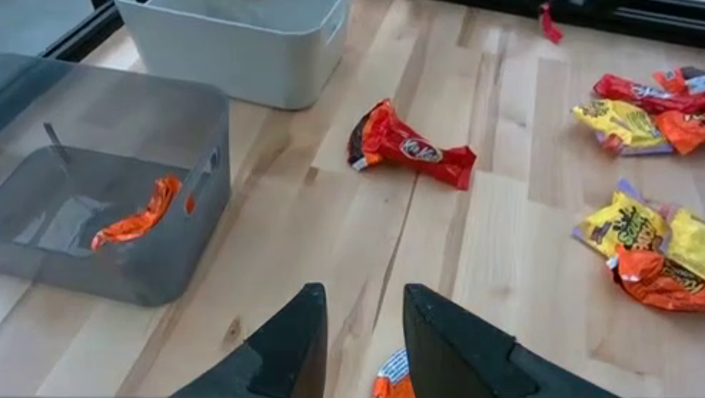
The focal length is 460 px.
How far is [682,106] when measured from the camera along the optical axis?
441mm

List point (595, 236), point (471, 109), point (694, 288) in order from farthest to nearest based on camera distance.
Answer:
1. point (471, 109)
2. point (595, 236)
3. point (694, 288)

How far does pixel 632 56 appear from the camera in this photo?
0.53m

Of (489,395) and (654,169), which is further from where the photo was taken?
(654,169)

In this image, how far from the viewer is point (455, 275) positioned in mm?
323

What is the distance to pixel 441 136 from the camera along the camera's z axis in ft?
1.37

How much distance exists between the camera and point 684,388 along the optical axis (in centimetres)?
28.2

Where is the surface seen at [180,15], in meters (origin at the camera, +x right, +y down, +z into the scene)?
(-0.139, -0.148, 0.373)

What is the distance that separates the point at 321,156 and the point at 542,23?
33.9 centimetres

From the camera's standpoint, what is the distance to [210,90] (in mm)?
309

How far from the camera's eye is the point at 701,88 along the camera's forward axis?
454 mm

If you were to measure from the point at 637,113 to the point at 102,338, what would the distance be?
47.0cm

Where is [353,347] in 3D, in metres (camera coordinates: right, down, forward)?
(0.001, 0.092, 0.283)

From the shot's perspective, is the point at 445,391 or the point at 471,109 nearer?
the point at 445,391

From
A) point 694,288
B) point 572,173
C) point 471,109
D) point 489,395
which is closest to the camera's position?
point 489,395

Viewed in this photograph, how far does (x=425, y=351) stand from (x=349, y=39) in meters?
0.47

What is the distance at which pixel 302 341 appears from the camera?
0.07 m

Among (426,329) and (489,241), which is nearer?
(426,329)

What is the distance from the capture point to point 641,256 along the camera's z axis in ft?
1.04

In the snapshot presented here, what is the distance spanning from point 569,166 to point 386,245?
7.20 inches

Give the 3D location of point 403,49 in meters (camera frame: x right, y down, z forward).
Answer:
(0.054, -0.160, 0.509)

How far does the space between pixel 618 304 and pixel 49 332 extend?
371 mm

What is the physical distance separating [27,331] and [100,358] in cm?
5.3
